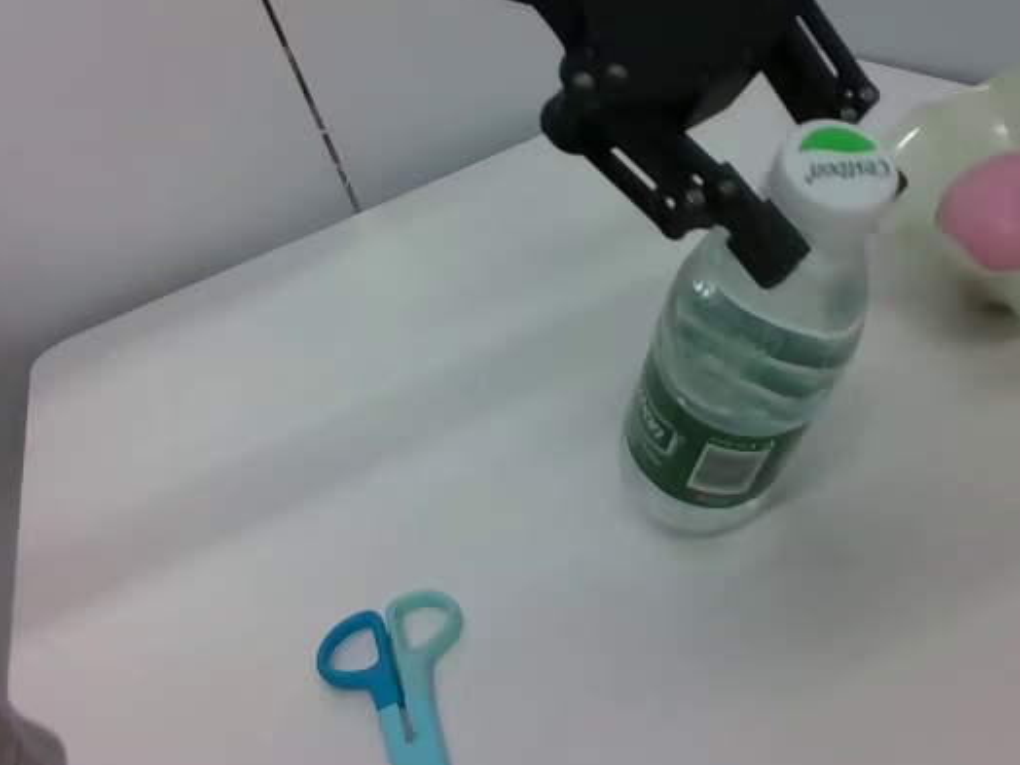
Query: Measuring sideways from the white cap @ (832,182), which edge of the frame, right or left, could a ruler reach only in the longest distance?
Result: left
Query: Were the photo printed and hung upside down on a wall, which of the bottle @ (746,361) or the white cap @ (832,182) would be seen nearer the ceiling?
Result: the bottle
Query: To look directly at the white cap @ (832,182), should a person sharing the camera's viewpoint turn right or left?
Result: right
